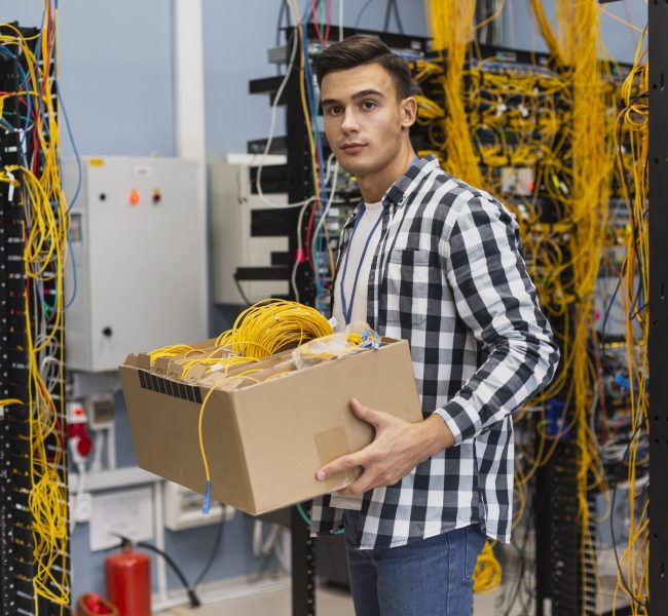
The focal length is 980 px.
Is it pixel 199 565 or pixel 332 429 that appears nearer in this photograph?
pixel 332 429

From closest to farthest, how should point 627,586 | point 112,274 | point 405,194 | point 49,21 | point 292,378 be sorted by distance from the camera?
point 292,378
point 405,194
point 627,586
point 49,21
point 112,274

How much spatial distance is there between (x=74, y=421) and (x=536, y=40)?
2.86 m

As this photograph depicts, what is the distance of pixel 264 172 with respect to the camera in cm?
338

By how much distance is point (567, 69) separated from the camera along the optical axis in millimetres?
3486

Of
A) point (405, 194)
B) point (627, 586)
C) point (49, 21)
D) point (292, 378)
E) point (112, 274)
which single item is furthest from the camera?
point (112, 274)

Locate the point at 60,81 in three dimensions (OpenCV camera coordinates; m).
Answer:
(-1.07, -0.88, 3.83)

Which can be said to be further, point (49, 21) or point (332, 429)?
point (49, 21)

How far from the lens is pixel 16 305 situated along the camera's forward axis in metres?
2.77

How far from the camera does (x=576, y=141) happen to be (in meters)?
3.46

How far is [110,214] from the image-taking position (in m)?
3.76

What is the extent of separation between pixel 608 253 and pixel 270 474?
2.58 meters

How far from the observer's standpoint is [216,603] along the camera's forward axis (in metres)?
4.23

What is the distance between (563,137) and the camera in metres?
3.46

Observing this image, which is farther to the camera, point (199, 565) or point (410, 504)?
point (199, 565)

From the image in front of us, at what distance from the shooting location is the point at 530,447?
12.3 feet

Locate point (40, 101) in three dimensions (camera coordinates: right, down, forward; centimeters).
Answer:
(-80, -56, 268)

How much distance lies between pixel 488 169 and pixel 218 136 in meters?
1.44

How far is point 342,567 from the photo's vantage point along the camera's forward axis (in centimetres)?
415

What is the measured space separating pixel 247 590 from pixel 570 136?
2396 mm

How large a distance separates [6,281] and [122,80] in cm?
149

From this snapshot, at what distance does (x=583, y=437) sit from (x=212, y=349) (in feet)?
6.61

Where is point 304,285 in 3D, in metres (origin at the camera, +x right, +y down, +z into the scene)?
(-0.09, -0.07, 3.04)
